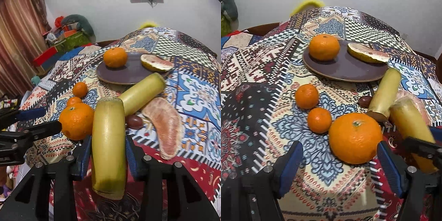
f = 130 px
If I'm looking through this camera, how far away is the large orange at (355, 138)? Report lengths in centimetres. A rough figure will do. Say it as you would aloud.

Thirteen centimetres.

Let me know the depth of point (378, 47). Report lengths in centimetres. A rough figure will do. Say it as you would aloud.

Thirty-seven centimetres.

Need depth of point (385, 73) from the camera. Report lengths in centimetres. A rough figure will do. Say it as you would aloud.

Twenty-two centimetres.

